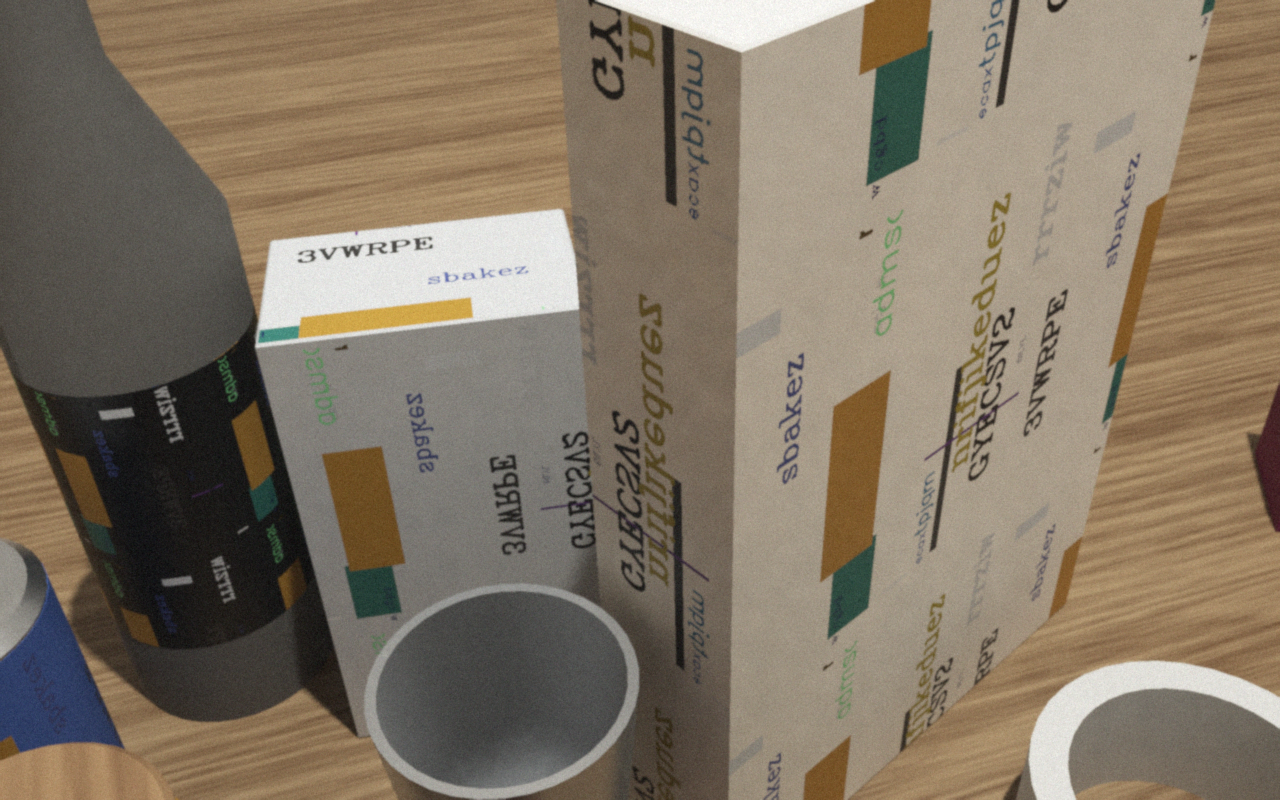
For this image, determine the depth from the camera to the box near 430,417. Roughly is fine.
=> roughly 14in
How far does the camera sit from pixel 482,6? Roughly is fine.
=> roughly 42in
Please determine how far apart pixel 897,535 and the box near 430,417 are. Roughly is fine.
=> roughly 6in
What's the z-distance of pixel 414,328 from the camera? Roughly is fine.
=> roughly 14in
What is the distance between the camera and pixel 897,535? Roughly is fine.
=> roughly 14in
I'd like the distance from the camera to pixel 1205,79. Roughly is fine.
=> roughly 35in
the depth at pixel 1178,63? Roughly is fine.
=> roughly 14in
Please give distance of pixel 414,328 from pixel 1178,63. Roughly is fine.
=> roughly 9in
